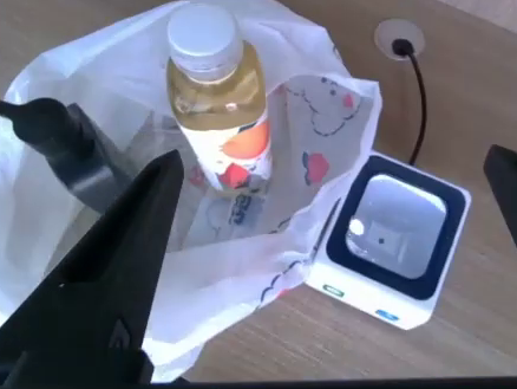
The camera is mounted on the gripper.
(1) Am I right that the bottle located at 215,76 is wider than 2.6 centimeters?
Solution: Yes
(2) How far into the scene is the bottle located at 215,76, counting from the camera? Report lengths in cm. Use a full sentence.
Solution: The bottle located at 215,76 lies at roughly 21.9 centimeters from the camera.
